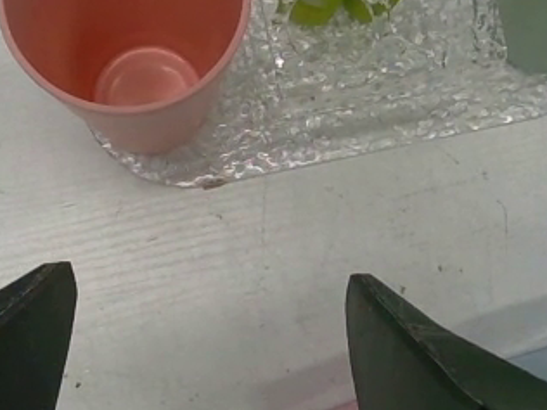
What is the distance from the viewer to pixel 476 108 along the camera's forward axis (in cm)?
38.1

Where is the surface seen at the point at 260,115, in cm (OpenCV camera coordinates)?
(-0.7, -4.8, 36.5)

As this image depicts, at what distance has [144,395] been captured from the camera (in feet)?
1.124

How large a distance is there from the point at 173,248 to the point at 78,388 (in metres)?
0.086

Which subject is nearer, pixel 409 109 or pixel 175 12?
pixel 175 12

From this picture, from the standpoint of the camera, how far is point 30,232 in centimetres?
34.5

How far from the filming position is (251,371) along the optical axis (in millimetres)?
350

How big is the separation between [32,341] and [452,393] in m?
0.074

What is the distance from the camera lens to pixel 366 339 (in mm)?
128

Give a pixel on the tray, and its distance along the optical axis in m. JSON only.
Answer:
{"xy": [424, 80], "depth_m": 0.377}

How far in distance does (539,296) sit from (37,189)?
27.2 cm

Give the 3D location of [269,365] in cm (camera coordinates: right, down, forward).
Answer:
(-0.3, 8.3, 35.2)

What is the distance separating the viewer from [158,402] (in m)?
0.343

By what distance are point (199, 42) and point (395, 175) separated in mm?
126

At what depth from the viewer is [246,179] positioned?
14.25 inches

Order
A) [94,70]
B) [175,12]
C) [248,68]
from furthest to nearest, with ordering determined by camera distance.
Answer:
[248,68] → [94,70] → [175,12]

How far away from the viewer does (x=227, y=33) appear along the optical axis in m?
0.271

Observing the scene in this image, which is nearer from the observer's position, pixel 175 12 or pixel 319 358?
pixel 175 12
